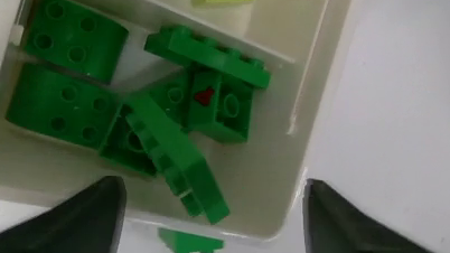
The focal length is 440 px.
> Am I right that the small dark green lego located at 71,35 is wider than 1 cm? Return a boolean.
True
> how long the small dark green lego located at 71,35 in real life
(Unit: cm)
4.5
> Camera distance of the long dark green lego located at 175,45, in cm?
21.5
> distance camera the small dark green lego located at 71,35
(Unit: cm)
21.6
